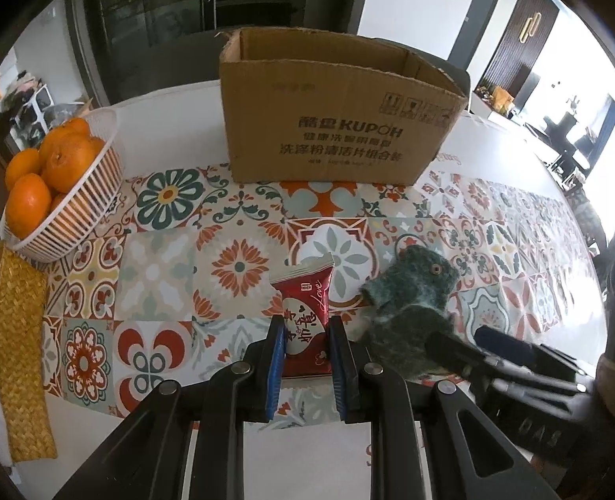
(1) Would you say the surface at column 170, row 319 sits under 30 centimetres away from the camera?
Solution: yep
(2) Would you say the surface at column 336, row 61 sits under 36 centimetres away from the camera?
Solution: yep
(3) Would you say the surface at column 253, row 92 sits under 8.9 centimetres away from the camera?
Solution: nope
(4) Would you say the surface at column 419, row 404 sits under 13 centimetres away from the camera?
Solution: yep
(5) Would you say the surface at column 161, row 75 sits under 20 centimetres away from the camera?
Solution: nope
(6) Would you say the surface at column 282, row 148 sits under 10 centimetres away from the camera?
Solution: nope
